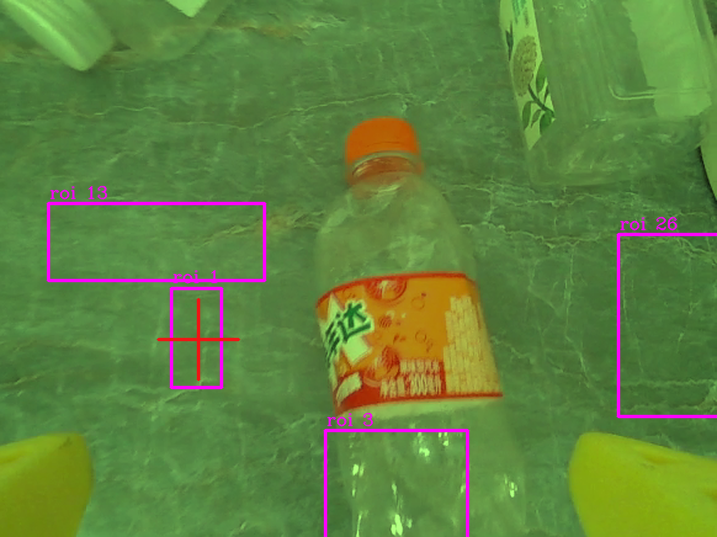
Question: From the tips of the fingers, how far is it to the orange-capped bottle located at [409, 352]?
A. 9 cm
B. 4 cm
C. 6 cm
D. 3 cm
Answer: C.

